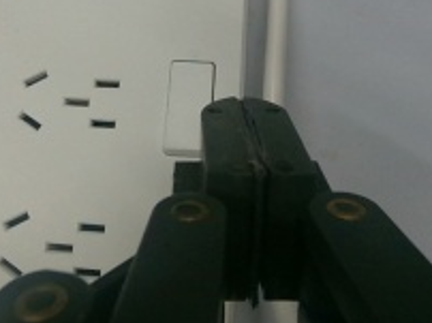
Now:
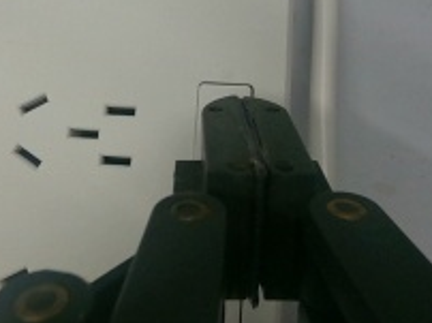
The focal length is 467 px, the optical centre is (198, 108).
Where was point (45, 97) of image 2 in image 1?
[46, 73]
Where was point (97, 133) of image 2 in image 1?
[88, 102]
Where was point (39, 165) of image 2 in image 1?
[39, 128]
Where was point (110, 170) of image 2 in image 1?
[98, 131]
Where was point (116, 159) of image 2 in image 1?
[103, 122]
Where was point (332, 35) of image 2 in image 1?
[282, 27]
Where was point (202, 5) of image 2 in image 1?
[174, 0]
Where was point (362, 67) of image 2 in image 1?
[309, 55]
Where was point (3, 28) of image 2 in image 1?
[11, 19]
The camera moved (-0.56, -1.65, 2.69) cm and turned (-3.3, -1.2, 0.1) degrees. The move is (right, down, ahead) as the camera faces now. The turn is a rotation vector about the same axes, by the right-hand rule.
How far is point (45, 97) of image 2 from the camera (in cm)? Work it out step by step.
Same point in image 1: (46, 73)
Lens distortion: small
Corrected for the turn = (46, 73) rotated by (3.3, 1.2, -0.1) degrees = (56, 46)
Shift in y = 46 − 97 = -51 px
Pixels from centre = 46 − 108 = -62 px
Depth = (focal length × move down − pixels from centre × move ahead) / shift = (467 × (-1.65) − (-62) × 2.69) / (-51) = (-770.55 − (-166.78)) / (-51) = -603.77 / (-51) = 11.8 cm
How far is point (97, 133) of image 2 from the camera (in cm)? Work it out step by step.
Same point in image 1: (88, 102)
Lens distortion: small
Corrected for the turn = (88, 102) rotated by (3.3, 1.2, -0.1) degrees = (98, 75)
Shift in y = 75 − 133 = -58 px
Pixels from centre = 75 − 108 = -33 px
Depth = (focal length × move down − pixels from centre × move ahead) / shift = (467 × (-1.65) − (-33) × 2.69) / (-58) = (-770.55 − (-88.77)) / (-58) = -681.78 / (-58) = 11.8 cm
